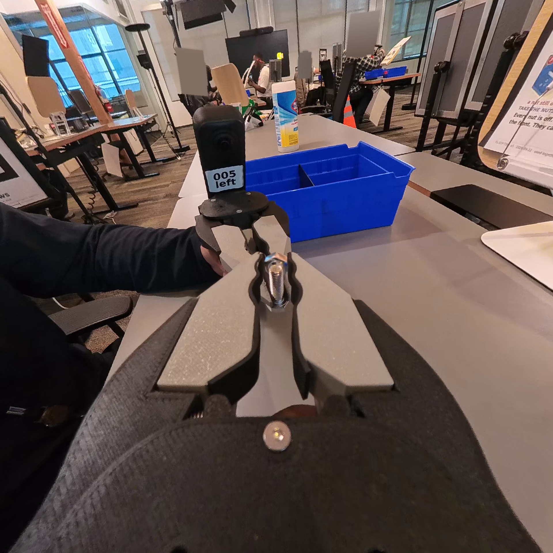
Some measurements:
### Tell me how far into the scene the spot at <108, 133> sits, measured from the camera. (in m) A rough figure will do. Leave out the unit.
3.3

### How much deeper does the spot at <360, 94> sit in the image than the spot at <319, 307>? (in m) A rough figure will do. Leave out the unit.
3.7

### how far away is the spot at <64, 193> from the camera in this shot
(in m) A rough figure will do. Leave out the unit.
1.9

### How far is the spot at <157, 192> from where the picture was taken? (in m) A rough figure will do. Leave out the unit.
3.1

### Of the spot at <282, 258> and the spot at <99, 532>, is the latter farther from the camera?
no

